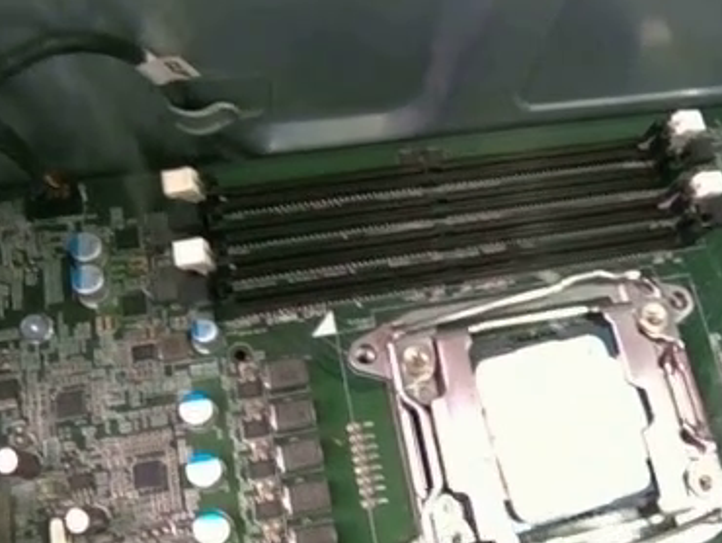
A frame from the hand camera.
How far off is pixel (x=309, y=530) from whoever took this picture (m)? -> 0.185 m.
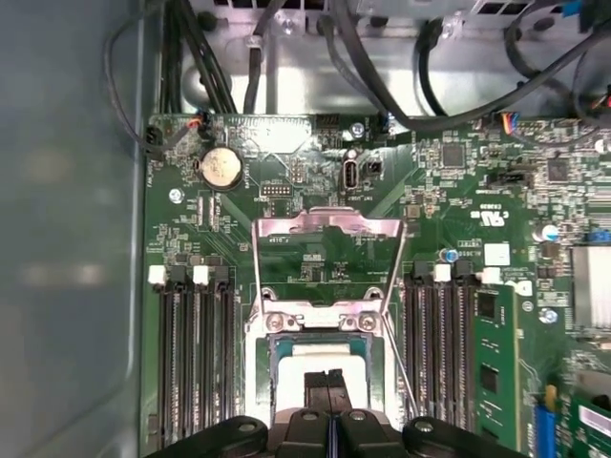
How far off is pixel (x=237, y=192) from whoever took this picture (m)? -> 0.198 m.
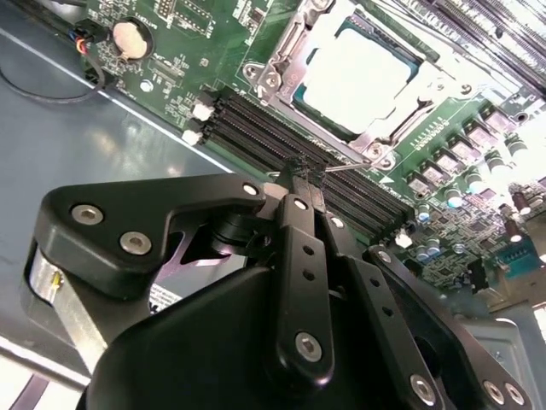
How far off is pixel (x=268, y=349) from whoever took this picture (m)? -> 0.062 m.
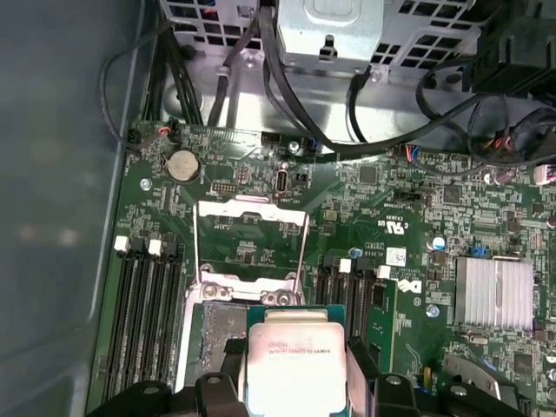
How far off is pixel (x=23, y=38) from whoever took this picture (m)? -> 0.134 m.
